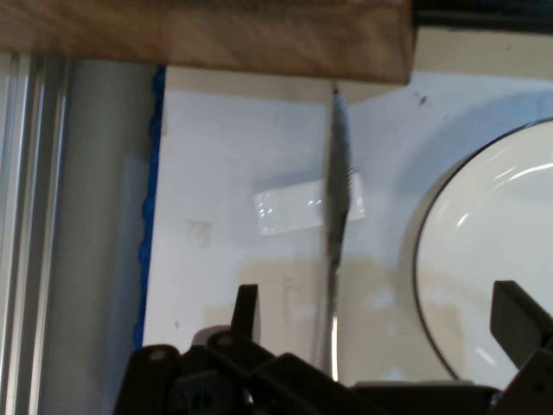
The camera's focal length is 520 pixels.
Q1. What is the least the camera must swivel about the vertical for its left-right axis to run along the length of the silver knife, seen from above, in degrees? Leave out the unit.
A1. 88

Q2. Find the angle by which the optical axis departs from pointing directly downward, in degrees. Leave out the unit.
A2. 17

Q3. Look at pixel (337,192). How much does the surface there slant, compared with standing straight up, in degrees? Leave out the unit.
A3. 80

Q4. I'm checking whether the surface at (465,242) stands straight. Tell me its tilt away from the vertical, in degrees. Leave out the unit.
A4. 65

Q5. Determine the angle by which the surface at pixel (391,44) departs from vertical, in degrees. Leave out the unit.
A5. 2

